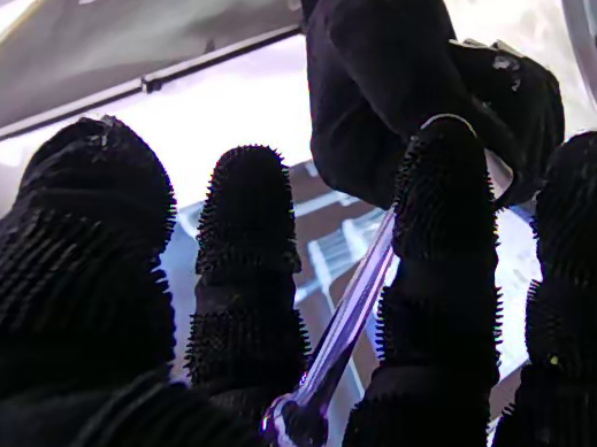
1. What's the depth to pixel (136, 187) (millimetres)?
96 millimetres.
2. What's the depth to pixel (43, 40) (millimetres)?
2041 millimetres.
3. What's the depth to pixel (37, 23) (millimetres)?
2229 millimetres.
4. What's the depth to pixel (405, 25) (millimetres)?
193 millimetres.
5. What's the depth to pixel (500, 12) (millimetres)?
710 millimetres.
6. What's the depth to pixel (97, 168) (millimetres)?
95 millimetres.
